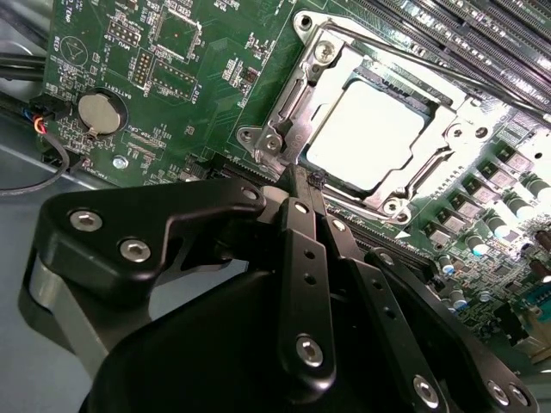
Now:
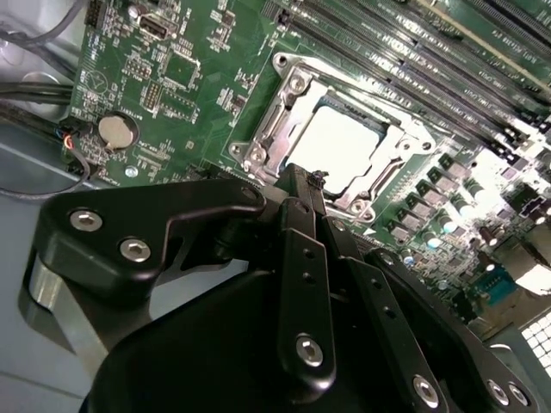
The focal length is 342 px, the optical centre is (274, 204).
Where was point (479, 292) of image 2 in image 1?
[528, 306]
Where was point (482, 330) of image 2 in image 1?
[534, 351]
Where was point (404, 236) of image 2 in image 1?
[444, 240]
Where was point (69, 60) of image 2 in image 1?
[40, 24]
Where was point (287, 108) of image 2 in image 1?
[311, 84]
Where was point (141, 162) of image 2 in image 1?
[132, 150]
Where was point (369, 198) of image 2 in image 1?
[406, 196]
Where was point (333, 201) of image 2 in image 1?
[362, 199]
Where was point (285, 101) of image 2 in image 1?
[308, 75]
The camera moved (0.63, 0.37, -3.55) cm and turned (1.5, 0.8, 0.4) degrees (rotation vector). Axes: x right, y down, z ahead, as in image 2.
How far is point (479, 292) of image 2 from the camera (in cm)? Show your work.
In image 1: (528, 306)
Lens distortion: small
With the camera's turn undone = (528, 306) rotated by (-1.5, -0.8, -0.4) degrees = (523, 313)
Parallax in x = 523 - 479 = 44 px
Pixels from centre = 523 - 274 = 249 px
Depth = (focal length × move right - pixels from centre × move ahead) / parallax = (342 × 0.63 - 249 × (-3.55)) / 44 = (215.46 - (-883.95)) / 44 = 1099.41 / 44 = 25.0 cm
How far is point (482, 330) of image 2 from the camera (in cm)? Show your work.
In image 1: (534, 351)
Lens distortion: small
With the camera's turn undone = (534, 351) rotated by (-1.5, -0.8, -0.4) degrees = (531, 358)
Parallax in x = 531 - 482 = 49 px
Pixels from centre = 531 - 274 = 257 px
Depth = (focal length × move right - pixels from centre × move ahead) / parallax = (342 × 0.63 - 257 × (-3.55)) / 49 = (215.46 - (-912.35)) / 49 = 1127.81 / 49 = 23.0 cm
